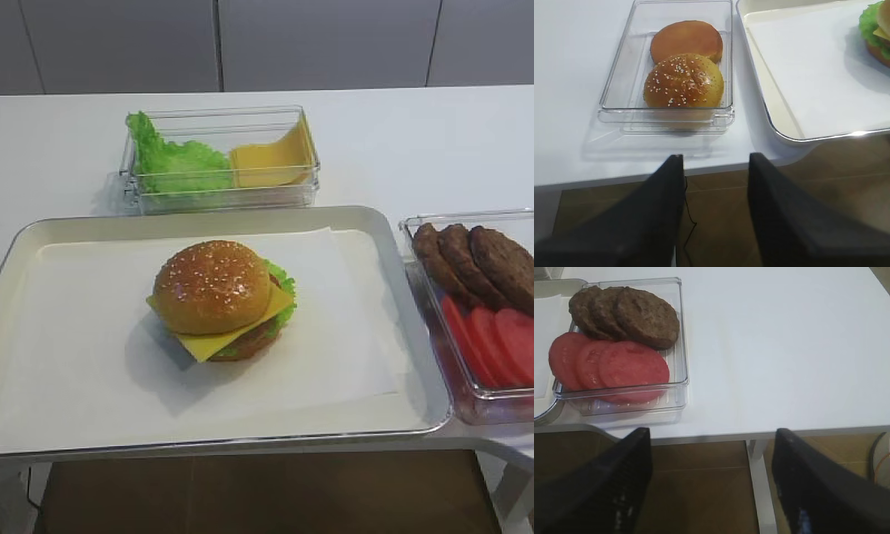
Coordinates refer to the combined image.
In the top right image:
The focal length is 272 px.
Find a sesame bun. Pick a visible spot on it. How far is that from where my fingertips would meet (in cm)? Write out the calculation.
Where the fingertips would meet: pixel (715, 183), depth ≈ 12.1 cm
Sesame bun: pixel (682, 80), depth ≈ 29.1 cm
Ahead = object depth - fingertip depth = 29.1 - 12.1 = 17.0 cm
Right of the fingertips ≈ -3.3 cm
Down from the fingertips ≈ -7.0 cm
Total distance = √(ahead² + right² + down²) = √(17.0² + (-3.3)² + (-7.0)²) = 18.7 cm
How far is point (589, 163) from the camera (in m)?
0.291
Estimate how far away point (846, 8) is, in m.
0.409
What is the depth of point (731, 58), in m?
0.343
